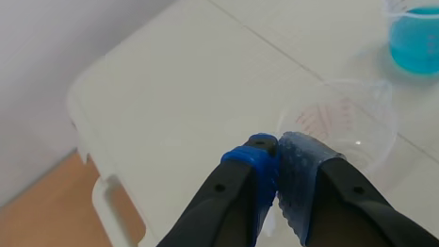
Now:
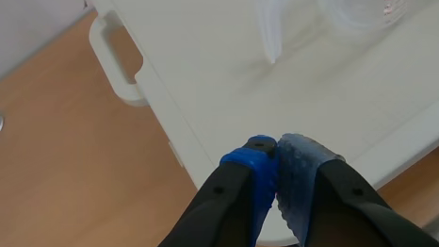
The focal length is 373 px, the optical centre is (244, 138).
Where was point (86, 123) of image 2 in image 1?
out of view
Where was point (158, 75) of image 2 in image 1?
hidden
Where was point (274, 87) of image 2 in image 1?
out of view
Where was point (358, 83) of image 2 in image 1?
out of view
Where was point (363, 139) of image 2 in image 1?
out of view
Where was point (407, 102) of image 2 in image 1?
out of view
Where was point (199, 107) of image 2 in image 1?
out of view
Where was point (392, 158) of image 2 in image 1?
out of view
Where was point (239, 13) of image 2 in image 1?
hidden
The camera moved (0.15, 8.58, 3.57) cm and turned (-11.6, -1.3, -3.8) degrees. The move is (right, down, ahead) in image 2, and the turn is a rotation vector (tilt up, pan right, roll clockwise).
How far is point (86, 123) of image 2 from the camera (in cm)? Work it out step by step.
In image 1: out of view, so can't triangulate
Estimated depth ≈ 65.9 cm
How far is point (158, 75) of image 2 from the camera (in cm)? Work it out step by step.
In image 1: hidden, so can't triangulate
Estimated depth ≈ 35.6 cm
